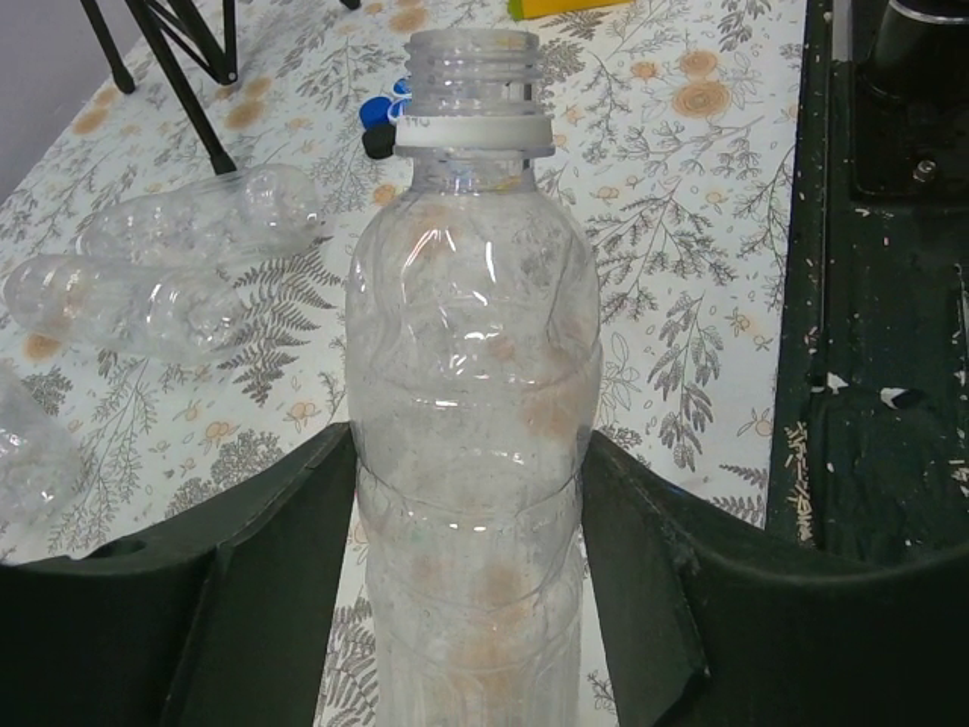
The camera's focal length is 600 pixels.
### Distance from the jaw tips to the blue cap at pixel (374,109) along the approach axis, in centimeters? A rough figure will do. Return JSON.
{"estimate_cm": 39}

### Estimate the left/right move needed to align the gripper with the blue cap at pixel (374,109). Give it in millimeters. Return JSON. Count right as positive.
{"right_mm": -82}

